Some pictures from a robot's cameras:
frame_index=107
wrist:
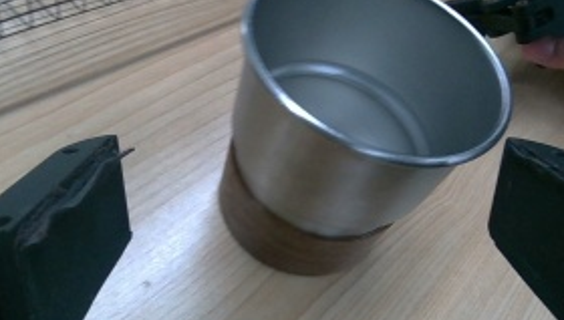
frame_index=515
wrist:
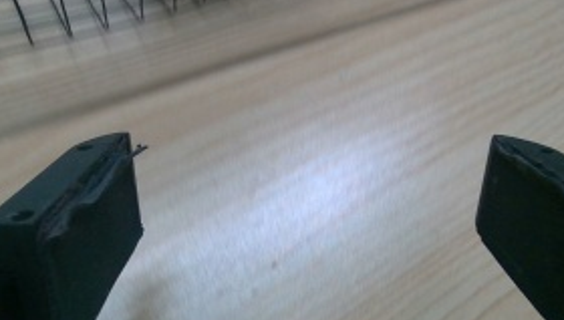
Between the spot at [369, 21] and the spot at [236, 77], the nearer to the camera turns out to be the spot at [236, 77].
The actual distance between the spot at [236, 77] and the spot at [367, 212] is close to 71 millimetres.
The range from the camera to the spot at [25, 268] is 66 millimetres.
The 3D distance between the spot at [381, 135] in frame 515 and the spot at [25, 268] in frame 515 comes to 128 millimetres.
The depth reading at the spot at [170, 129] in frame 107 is 192 millimetres.
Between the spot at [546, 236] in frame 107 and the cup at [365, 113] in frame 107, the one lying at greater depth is the cup at [365, 113] in frame 107.
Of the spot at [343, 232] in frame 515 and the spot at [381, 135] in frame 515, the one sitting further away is the spot at [381, 135] in frame 515.
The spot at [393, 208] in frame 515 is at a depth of 148 millimetres.
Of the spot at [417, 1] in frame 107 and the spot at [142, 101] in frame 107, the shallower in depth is the spot at [417, 1] in frame 107.
